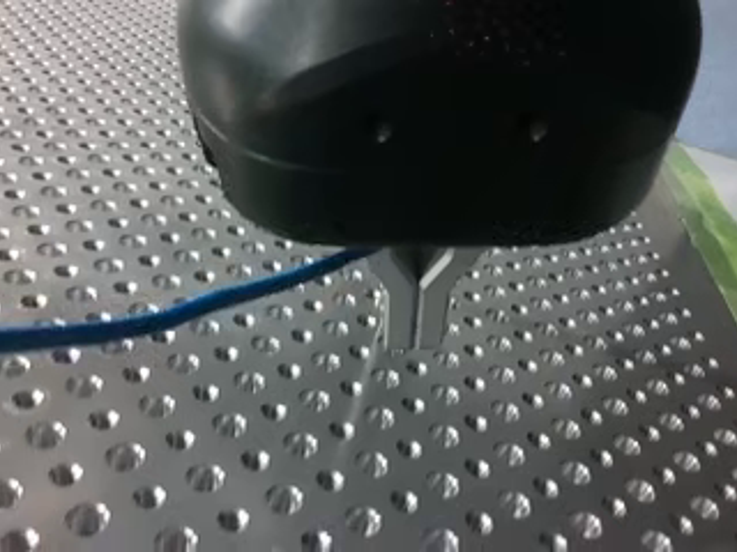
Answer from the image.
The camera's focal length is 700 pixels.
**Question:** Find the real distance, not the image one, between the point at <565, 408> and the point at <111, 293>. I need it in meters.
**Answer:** They're about 0.154 meters apart.

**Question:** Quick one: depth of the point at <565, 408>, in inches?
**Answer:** About 9.2 inches from the camera.

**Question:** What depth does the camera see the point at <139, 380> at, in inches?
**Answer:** 7.8 inches from the camera.

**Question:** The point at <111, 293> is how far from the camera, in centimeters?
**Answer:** About 22.6 centimeters from the camera.

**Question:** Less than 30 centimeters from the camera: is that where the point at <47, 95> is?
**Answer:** nope

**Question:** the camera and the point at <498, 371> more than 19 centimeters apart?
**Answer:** yep

